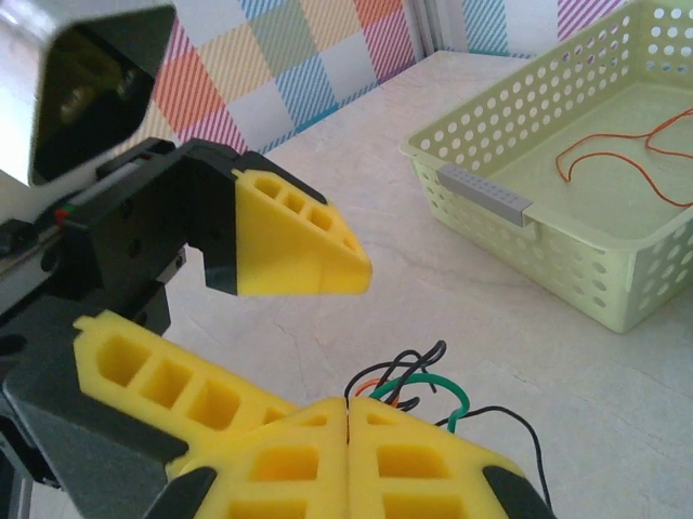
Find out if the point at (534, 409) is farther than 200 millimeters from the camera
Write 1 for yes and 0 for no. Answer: 1
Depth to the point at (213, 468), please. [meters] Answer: Estimated at 0.064 meters.
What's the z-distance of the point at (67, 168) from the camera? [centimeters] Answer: That's 10.3 centimeters.
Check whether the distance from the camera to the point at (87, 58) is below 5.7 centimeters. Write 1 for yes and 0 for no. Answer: 0
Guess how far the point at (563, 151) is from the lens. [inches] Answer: Estimated at 15.4 inches.
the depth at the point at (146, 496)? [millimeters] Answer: Depth: 94 millimeters.
